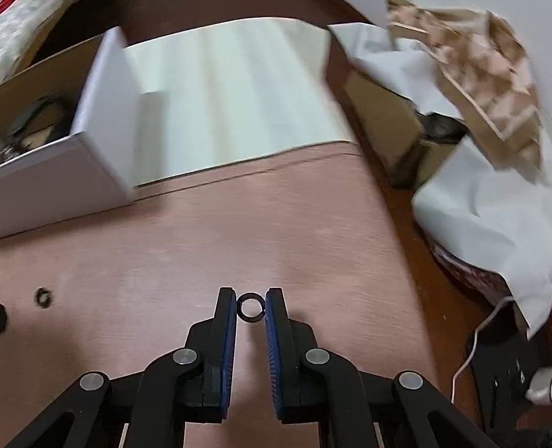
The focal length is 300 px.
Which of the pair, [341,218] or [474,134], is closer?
[341,218]

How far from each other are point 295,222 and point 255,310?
6.1 cm

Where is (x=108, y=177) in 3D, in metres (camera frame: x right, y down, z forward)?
(-0.094, -0.026, 0.151)

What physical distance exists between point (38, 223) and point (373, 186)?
0.233 m

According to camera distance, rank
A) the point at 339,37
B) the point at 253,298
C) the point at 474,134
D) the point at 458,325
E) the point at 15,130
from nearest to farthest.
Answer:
the point at 253,298 < the point at 15,130 < the point at 474,134 < the point at 458,325 < the point at 339,37

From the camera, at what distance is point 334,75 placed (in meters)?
0.888

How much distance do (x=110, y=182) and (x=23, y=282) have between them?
105 millimetres

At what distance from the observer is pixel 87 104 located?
0.126 meters

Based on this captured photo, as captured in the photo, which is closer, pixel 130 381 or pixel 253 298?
pixel 130 381

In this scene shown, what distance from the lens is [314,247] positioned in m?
0.166

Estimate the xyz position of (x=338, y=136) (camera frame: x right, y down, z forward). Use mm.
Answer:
(43, -59, 199)

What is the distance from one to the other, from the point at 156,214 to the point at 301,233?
88 millimetres

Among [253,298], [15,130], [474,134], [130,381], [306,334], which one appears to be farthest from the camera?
[474,134]

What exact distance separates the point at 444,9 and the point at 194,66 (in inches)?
26.58

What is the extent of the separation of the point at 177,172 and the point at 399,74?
0.558 metres

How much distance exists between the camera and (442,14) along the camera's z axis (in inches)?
20.62

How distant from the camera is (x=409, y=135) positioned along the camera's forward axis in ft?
1.770

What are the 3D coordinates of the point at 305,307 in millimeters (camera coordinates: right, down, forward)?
(16, 43, 152)

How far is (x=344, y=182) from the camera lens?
0.183 meters

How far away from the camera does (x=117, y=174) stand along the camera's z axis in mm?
156

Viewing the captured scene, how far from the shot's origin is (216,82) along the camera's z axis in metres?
0.230

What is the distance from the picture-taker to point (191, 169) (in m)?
0.191

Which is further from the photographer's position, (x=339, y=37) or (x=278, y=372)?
(x=339, y=37)
